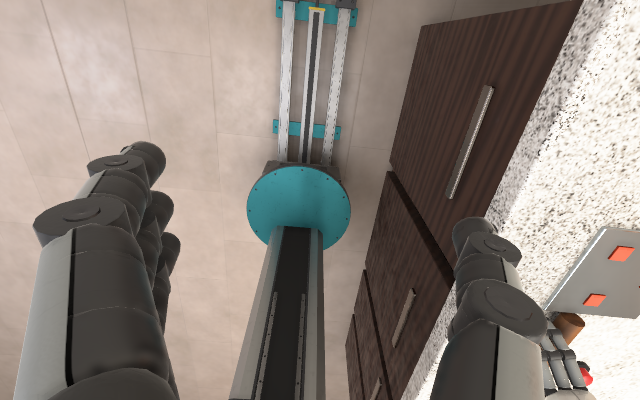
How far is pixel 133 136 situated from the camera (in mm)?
1271

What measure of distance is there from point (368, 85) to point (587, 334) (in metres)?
1.012

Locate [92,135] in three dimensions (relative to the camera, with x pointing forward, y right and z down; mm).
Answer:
(1269, -1020, -289)

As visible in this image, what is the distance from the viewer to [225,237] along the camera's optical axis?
1.543 metres

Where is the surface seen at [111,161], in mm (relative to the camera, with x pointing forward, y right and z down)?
(95, -70, -13)

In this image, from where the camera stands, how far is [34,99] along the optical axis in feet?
3.917

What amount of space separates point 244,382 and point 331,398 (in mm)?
2105

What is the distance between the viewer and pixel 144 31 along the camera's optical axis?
1.075m

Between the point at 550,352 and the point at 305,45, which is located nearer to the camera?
the point at 550,352

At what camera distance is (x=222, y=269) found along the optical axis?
5.428 feet

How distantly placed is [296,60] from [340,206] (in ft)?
1.995

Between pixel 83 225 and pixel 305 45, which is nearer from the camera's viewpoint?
pixel 83 225

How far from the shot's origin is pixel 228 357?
6.779ft

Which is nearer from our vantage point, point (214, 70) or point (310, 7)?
point (310, 7)

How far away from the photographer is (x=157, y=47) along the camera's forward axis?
1101 mm

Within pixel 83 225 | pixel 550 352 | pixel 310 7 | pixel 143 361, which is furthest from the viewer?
pixel 310 7

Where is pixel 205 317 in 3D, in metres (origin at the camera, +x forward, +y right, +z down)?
(1.856, -0.751, 0.771)

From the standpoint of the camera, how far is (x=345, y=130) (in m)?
1.259

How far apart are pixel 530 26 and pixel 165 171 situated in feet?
4.629

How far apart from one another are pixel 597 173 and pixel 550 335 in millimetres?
299

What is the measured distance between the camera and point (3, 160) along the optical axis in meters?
1.326

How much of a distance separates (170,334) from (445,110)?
7.028 feet

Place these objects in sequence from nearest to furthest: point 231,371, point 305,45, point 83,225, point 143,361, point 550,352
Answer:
point 143,361, point 83,225, point 550,352, point 305,45, point 231,371
